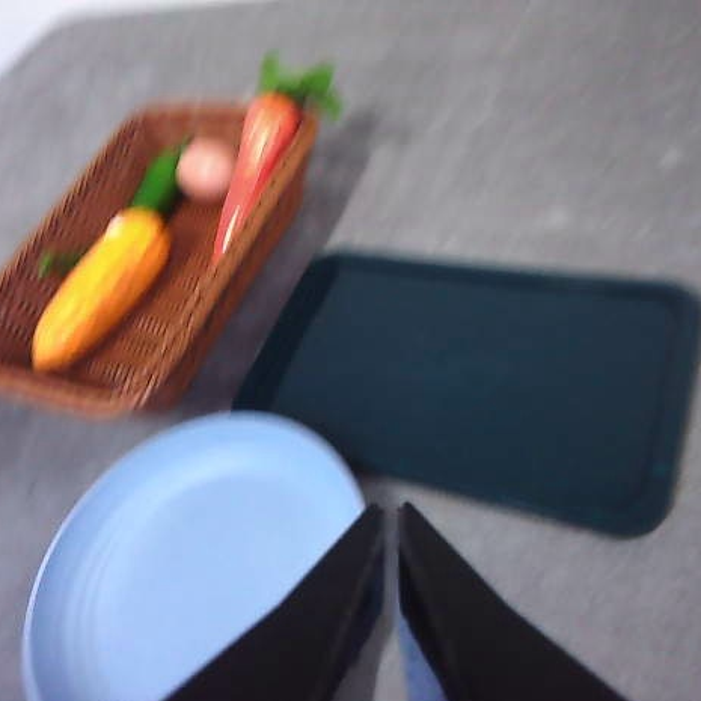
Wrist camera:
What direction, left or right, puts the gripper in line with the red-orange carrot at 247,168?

Should be left.

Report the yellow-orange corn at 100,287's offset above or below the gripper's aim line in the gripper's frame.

Move 2.2 in down.

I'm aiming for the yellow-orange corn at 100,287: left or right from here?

Left!

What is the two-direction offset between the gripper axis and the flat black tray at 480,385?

The alignment correction needed for the flat black tray at 480,385 in the tool frame is 2.2 in right and 3.5 in down.

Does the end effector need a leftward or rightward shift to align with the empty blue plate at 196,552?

Pretty sure it's left.

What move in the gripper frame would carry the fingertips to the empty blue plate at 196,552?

Shift 4.4 in left, 6.9 in down and 8.8 in forward.

